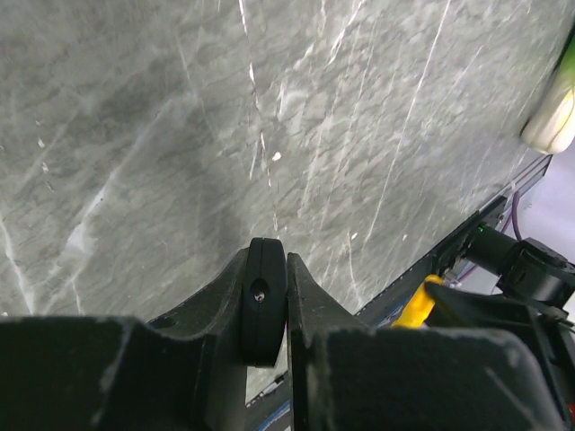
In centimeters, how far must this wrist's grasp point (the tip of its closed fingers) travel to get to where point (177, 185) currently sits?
7.5

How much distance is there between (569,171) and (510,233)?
159 millimetres

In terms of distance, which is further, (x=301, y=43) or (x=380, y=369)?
(x=301, y=43)

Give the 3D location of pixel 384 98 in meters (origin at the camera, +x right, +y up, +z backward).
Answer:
(0.076, 0.092, -0.269)

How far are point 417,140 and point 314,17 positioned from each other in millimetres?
176

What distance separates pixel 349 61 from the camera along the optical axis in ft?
0.748

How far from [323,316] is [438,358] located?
5.1 cm

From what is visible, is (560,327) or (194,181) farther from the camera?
(560,327)

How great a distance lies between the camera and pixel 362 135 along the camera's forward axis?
10.74 inches

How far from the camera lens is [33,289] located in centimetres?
16.6

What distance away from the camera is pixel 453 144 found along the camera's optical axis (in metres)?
0.382

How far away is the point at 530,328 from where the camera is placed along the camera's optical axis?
25.8 centimetres

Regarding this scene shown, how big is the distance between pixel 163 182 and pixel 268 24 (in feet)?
0.322

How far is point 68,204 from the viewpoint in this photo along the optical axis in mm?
159

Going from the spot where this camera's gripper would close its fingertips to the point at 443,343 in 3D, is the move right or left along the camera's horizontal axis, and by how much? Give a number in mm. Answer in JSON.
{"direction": "right", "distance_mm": 21}

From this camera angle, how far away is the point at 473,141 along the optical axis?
413mm

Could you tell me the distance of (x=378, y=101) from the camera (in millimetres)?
266

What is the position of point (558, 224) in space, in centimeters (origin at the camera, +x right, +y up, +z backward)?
(57.2, -1.3, -73.1)

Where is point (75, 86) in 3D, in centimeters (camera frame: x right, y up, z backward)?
(-8.4, 5.3, -14.0)

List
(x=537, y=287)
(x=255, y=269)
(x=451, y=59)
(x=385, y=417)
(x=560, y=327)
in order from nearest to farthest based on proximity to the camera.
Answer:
(x=385, y=417) < (x=255, y=269) < (x=560, y=327) < (x=451, y=59) < (x=537, y=287)

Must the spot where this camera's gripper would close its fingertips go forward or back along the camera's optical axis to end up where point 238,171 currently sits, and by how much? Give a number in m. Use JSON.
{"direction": "forward", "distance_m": 0.063}

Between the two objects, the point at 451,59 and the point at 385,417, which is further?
the point at 451,59

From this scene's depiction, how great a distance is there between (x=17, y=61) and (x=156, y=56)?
0.167 feet

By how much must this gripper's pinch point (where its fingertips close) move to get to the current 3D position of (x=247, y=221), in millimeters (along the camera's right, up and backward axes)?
(-20, 15, -87)

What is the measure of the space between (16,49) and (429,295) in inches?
11.58

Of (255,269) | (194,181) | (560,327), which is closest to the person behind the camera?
(255,269)

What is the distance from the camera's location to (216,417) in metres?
0.072
